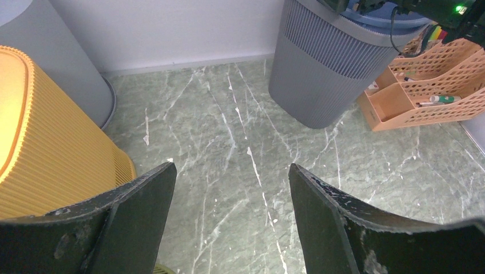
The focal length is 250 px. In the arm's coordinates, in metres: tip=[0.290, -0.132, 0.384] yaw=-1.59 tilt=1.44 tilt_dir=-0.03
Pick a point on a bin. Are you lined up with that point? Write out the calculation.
Bin: at (326, 74)
Spot straight below the gripper: (219, 250)
Offset right in the picture ≈ 0.181 m
Offset up in the picture ≈ 0.287 m
Picture right, in the arm's axes = (cos(yaw), sin(yaw)) = (cos(-1.59), sin(-1.59)) = (-0.019, -1.000)
Picture up, in the arm's axes = (-sin(yaw), cos(yaw)) = (1.000, -0.019)
Move = offset right × picture right + offset up × picture up = 0.181 × (-0.019, -1.000) + 0.287 × (1.000, -0.019) = (0.284, -0.186) m
Target = tip + move = (0.290, -0.132) + (0.284, -0.186) = (0.574, -0.318) m
Length of the move = √(0.284² + (-0.186)²) = 0.339 m
Lined up (within 0.02 m)? 0.339 ≥ 0.02, so no
